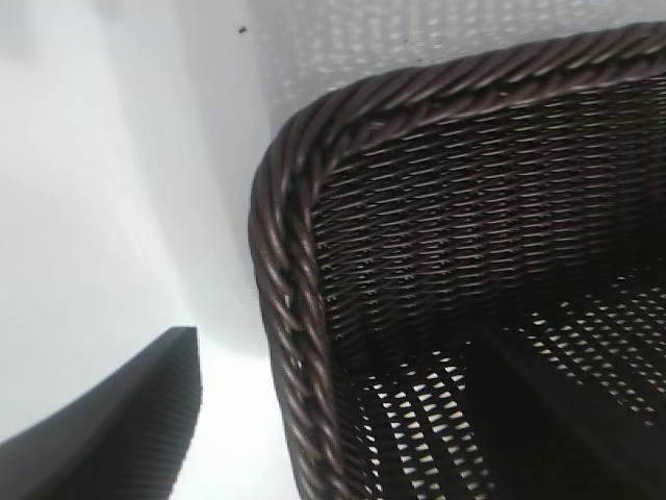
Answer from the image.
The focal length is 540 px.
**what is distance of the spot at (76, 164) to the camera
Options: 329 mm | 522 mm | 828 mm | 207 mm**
207 mm

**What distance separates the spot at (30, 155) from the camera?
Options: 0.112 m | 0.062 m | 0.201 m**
0.201 m

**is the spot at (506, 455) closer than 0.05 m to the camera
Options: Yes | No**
No

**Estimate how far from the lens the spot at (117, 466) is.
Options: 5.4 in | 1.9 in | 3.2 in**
3.2 in

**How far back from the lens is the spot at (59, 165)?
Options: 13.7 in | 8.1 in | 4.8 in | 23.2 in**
8.1 in

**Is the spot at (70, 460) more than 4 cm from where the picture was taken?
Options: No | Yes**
Yes

